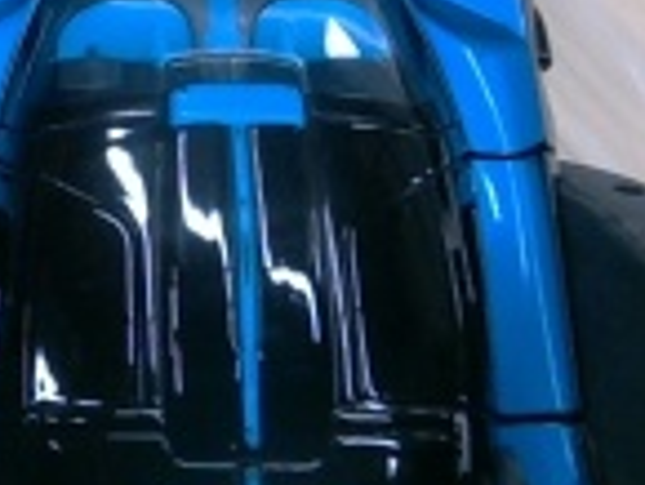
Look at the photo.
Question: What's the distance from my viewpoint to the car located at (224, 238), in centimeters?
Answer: The depth is 7.0 centimeters.

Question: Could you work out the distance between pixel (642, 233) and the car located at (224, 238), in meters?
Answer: Looks like 0.034 meters.

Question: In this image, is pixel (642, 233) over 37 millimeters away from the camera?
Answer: yes

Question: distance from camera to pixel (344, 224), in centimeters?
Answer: Around 7.4 centimeters.

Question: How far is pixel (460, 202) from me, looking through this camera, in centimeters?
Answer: Depth: 8.3 centimeters.

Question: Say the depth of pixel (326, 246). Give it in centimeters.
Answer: It's roughly 7.3 centimeters from the lens.

